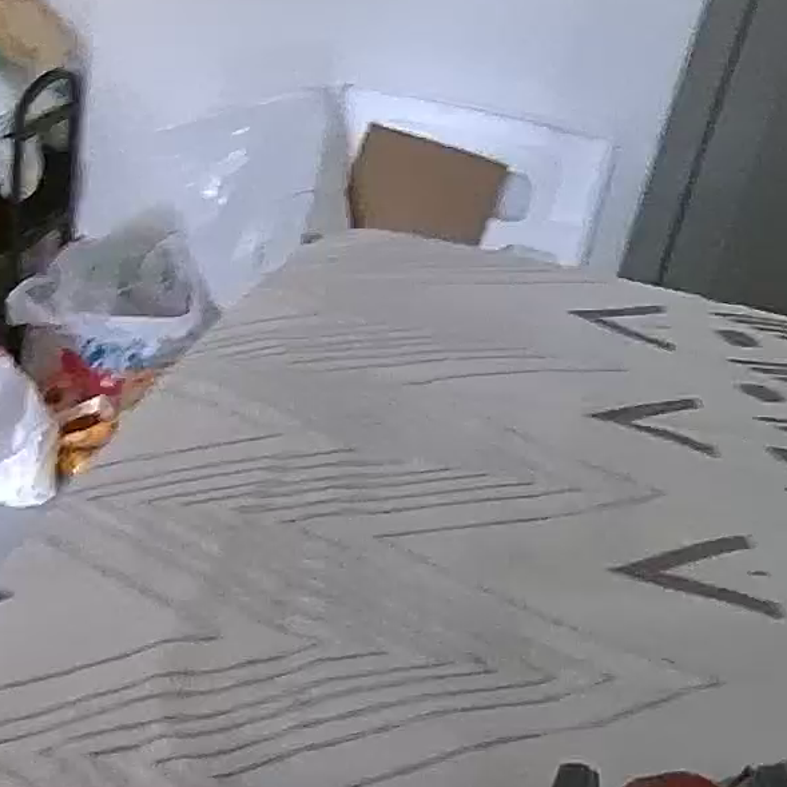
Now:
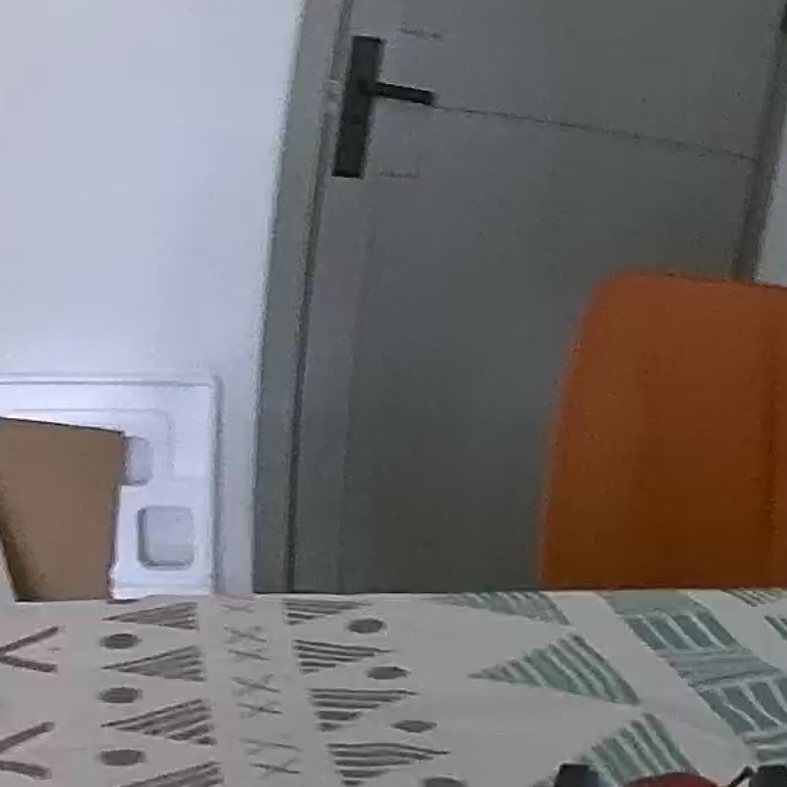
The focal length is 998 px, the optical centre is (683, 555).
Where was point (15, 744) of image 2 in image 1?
[654, 413]
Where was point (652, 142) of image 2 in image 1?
out of view
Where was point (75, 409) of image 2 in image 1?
[458, 133]
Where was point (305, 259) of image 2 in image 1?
[731, 43]
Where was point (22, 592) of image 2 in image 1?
hidden
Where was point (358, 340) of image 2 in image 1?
[767, 134]
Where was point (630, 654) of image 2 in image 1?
out of view
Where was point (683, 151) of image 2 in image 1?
out of view
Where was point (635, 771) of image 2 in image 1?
out of view
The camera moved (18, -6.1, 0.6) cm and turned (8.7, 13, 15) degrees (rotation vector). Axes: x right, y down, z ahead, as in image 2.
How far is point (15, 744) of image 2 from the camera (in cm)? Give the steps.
Match in image 1: (654, 413)
Lens distortion: too large to triangulate
Depth by eye ≈ 33.3 cm
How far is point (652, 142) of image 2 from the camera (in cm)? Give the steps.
Match in image 1: out of view, so can't triangulate
Depth by eye ≈ 167.6 cm
